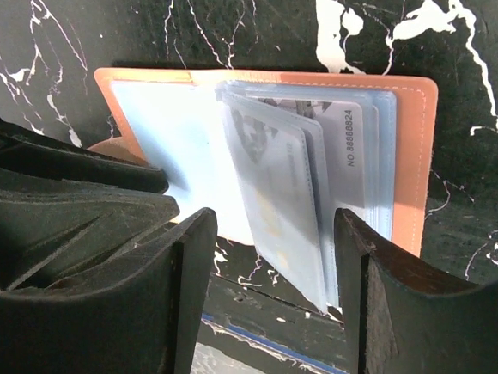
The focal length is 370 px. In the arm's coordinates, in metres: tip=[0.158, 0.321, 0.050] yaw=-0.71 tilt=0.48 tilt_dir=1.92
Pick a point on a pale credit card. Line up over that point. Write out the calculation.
Pale credit card: at (279, 186)
Where the gripper would land: (287, 193)
Offset right in the picture ~ -0.005 m
Offset up in the picture ~ 0.001 m
Picture right, in the arm's axes = (cos(yaw), sin(yaw)) = (cos(-0.71), sin(-0.71)) = (0.758, -0.652)
Picture up, in the arm's axes = (-sin(yaw), cos(yaw)) = (0.652, 0.758)
Move = offset right * picture right + offset up * picture up = -0.005 * (0.758, -0.652) + 0.001 * (0.652, 0.758) = (-0.003, 0.004) m
Goal = tip + move = (0.158, 0.321) + (-0.003, 0.004) = (0.155, 0.325) m
Distance to move = sqrt((-0.003)**2 + 0.004**2) = 0.005 m
Already lined up (within 0.02 m)? 0.005 < 0.02, so yes
